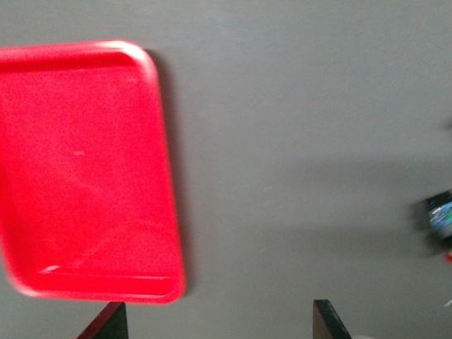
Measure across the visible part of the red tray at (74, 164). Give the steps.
Real size ≈ 33.4 cm
Opposite edges: (68, 44), (85, 299)
Apparent size = √((85 - 68)² + (299 - 44)²) = 256 px
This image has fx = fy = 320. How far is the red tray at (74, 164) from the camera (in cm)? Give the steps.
Depth = focal length · real size / apparent size = 320 · 33.4 / 256 = 41.8 cm
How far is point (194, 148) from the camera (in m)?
0.383
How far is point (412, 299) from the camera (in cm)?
41.1
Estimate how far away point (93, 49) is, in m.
0.337
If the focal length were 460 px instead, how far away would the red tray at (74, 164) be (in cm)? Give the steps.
Depth = focal length · real size / apparent size = 460 · 33.4 / 256 = 60.0 cm
